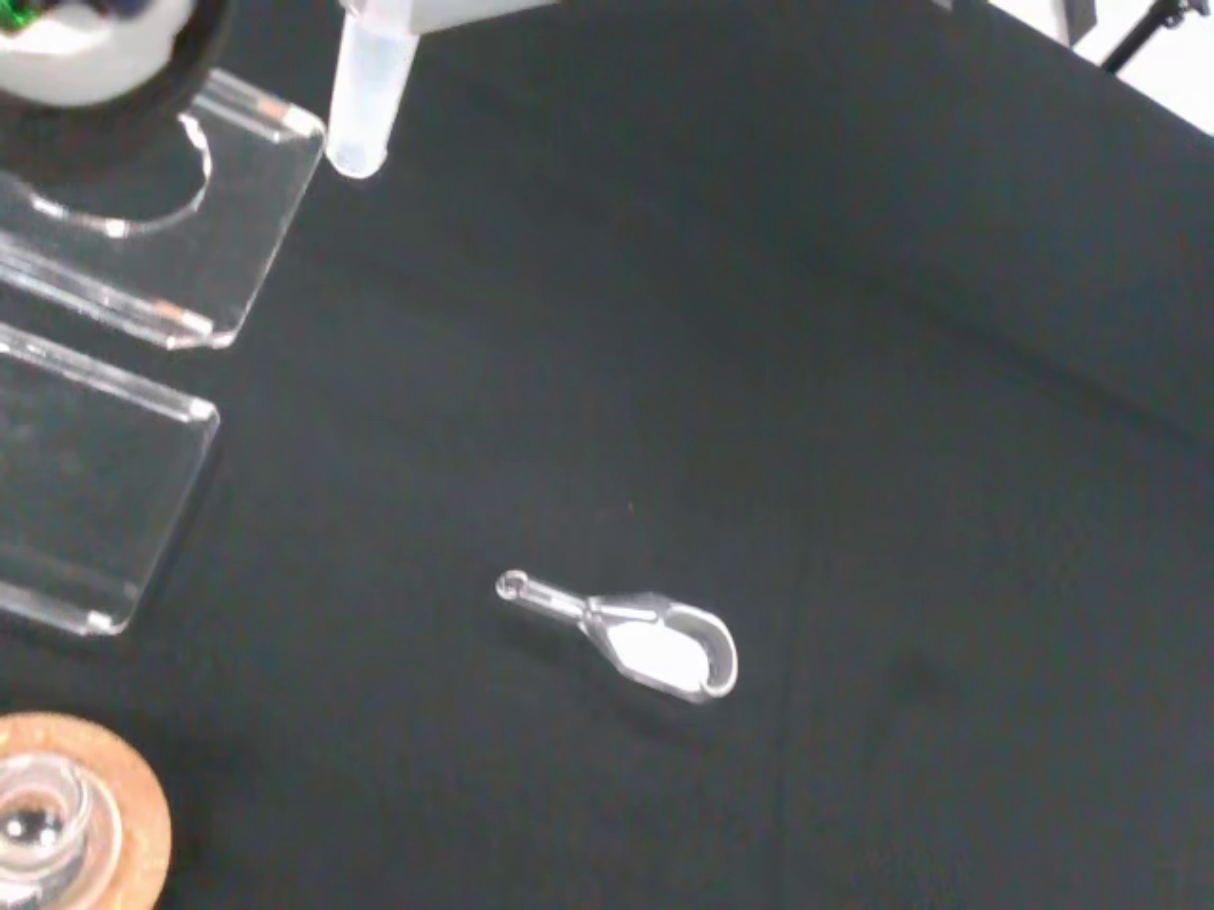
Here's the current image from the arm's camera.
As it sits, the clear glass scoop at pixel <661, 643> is 1.9 centimetres tall.
